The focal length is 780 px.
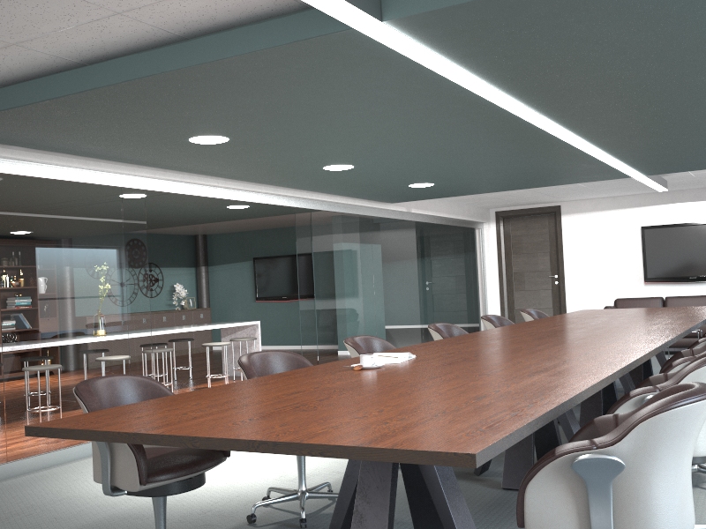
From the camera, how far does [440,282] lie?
1073 cm

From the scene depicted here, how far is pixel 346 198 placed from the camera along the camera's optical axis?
8.43 m

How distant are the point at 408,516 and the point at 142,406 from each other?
5.06 ft

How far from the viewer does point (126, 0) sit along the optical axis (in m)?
3.01

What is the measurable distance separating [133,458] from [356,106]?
7.62 feet

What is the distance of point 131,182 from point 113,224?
14.3 inches

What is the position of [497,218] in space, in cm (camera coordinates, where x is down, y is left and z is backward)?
(-73, -227, -1227)

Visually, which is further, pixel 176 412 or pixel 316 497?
pixel 316 497

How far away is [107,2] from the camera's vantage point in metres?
3.02

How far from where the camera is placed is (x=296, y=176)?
673 centimetres

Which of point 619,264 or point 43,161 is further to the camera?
point 619,264

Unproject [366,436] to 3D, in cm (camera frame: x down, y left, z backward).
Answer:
(40, -3, -181)

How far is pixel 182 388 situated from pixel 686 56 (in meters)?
6.90

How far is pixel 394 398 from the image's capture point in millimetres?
2416

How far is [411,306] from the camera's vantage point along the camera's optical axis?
389 inches

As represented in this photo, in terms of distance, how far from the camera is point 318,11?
304 centimetres

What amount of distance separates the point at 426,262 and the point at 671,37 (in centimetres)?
717

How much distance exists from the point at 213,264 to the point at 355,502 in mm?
12826

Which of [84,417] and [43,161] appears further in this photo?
[43,161]

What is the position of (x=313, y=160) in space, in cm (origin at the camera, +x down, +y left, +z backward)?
(-79, 30, -595)

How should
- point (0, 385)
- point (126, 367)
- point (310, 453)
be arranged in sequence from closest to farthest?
point (310, 453)
point (0, 385)
point (126, 367)

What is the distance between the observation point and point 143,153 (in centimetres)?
533

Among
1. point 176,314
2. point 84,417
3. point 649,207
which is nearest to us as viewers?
point 84,417
